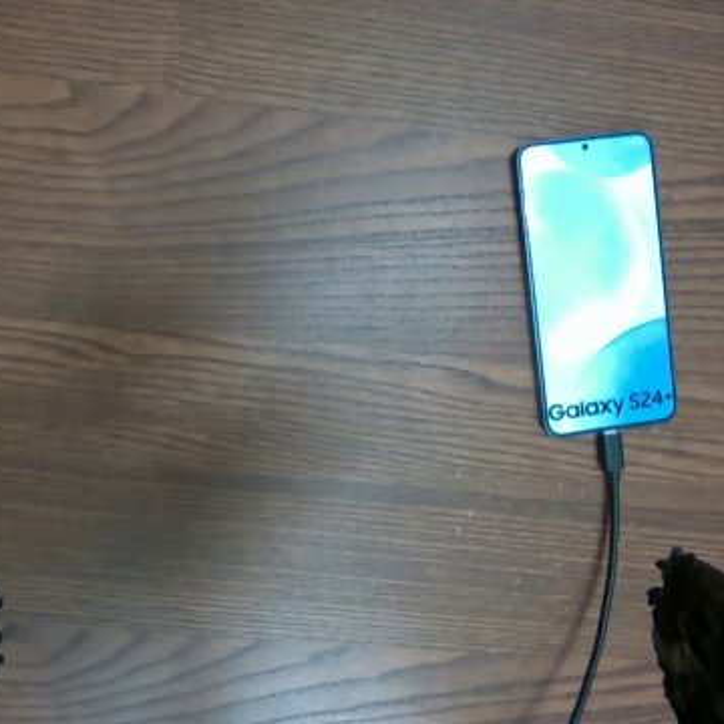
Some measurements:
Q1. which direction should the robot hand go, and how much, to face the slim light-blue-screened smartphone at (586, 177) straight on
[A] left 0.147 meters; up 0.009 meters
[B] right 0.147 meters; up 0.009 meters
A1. [B] right 0.147 meters; up 0.009 meters

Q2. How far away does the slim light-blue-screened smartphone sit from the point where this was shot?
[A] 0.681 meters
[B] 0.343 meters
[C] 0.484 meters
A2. [B] 0.343 meters

